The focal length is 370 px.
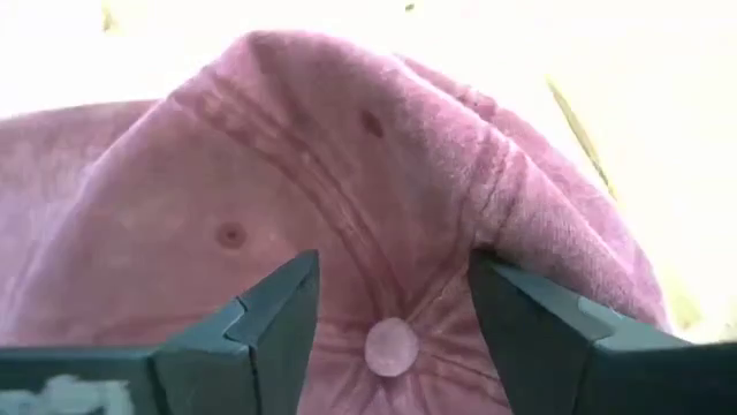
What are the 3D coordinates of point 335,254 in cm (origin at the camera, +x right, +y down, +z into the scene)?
(-1.1, 1.5, 12.7)

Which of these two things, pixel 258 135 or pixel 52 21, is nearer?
pixel 258 135

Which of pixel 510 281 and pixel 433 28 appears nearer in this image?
pixel 510 281

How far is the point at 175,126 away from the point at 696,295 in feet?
0.734

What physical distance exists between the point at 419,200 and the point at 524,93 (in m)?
0.082

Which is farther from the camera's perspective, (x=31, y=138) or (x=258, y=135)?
(x=31, y=138)

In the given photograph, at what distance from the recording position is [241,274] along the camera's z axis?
0.425 ft

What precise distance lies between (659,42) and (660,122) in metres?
0.033

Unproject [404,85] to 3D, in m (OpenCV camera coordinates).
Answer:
(0.010, -0.033, 0.100)

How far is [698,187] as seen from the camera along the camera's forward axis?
0.526 ft

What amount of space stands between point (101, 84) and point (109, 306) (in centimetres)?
8.9

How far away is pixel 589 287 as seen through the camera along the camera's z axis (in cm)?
8.8

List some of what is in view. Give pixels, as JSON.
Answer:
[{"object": "top button", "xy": [389, 344]}]

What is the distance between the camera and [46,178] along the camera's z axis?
14.5 centimetres

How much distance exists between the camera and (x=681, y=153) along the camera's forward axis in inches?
6.24

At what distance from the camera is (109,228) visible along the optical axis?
125mm

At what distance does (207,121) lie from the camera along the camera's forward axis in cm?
11.8

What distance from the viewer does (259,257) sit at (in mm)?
129
